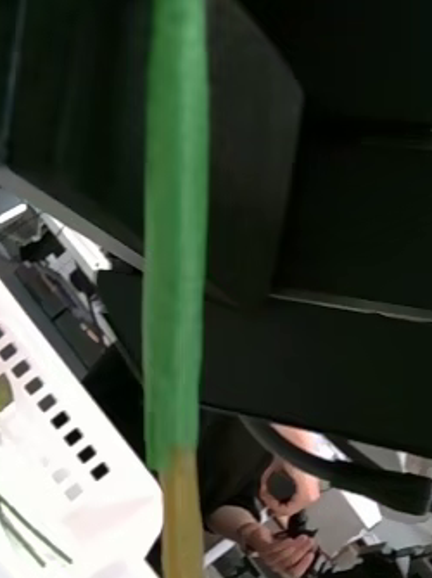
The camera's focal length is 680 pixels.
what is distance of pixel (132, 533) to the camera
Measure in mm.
Roughly 622 millimeters
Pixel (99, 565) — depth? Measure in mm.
Roughly 522 millimeters
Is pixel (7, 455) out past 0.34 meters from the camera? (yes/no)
Yes
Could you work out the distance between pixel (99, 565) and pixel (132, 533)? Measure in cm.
Roughly 10.1 centimeters
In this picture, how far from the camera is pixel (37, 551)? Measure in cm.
Roughly 62.6 centimeters
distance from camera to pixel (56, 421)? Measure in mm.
Roughly 772 millimeters
